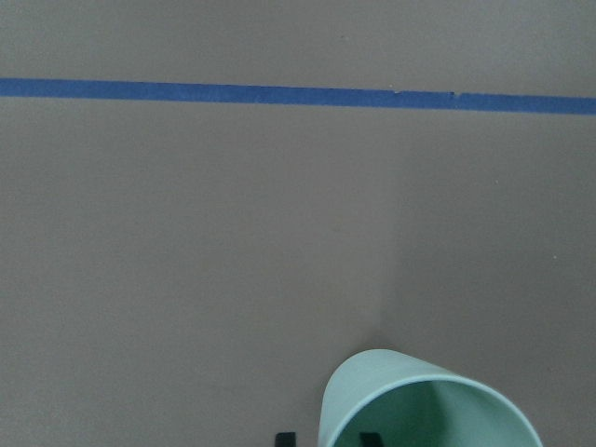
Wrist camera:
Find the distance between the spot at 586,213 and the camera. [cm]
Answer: 23.0
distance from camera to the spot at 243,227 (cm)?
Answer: 22.4
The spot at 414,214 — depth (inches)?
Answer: 8.9
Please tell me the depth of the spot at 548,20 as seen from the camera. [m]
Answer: 0.235
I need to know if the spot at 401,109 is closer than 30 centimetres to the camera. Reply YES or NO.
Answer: YES
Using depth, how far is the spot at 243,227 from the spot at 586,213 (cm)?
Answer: 18.3
